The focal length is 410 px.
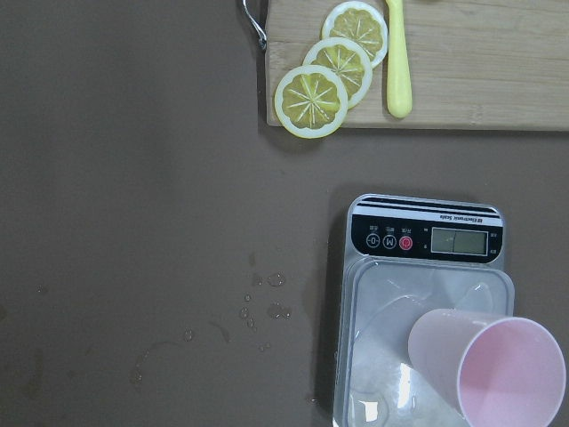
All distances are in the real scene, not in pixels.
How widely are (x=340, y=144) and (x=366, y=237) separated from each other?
0.08 metres

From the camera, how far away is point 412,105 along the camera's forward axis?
0.35 meters

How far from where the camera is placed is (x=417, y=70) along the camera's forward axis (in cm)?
35.5

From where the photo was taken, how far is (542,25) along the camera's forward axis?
38.0cm

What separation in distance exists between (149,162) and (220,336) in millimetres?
152

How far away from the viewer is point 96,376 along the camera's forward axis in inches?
12.61

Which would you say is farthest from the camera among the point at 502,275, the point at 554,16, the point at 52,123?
the point at 554,16

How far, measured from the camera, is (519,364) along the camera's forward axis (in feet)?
0.94

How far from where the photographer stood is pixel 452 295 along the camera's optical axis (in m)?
0.34

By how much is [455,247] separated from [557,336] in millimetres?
155

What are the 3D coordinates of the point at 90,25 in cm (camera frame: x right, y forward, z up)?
(-15.2, 32.1, 14.9)

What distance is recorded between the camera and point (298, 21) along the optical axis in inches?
13.20

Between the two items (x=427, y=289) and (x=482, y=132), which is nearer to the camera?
(x=427, y=289)

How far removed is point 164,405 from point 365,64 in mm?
319

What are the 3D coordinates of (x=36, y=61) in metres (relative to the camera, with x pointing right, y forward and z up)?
(-0.190, 0.314, 0.118)

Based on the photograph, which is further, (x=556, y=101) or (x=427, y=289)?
(x=556, y=101)

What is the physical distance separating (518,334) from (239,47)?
30.1cm

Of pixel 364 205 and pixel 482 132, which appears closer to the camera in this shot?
pixel 364 205

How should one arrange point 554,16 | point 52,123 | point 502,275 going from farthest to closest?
point 554,16 > point 502,275 > point 52,123

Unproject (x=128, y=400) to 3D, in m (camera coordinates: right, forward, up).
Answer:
(-0.123, 0.325, -0.145)

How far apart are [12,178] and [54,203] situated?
0.04m

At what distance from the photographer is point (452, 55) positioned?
14.26 inches

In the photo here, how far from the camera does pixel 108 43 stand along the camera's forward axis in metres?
0.32
